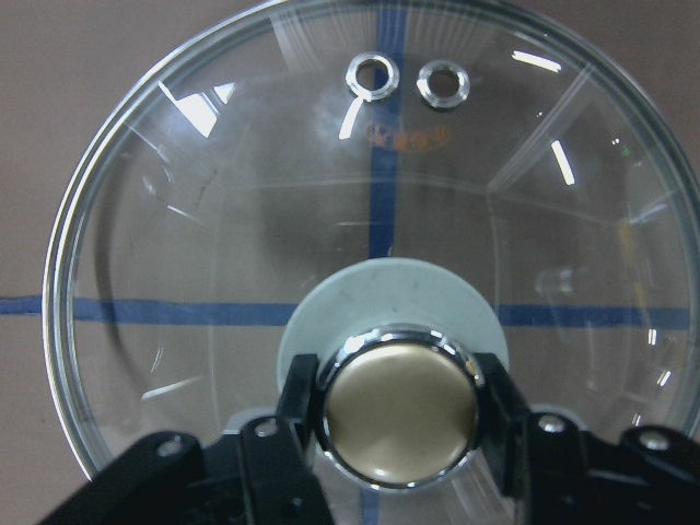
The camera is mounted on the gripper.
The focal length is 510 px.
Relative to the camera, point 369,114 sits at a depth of 20.0 centimetres.
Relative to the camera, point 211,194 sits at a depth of 20.5 centimetres.
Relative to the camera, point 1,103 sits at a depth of 19.4 centimetres.
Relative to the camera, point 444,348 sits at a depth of 14.4 centimetres.
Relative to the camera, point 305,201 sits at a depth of 20.6 centimetres.
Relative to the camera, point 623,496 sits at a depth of 9.7 centimetres.
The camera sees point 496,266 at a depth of 21.5 centimetres.
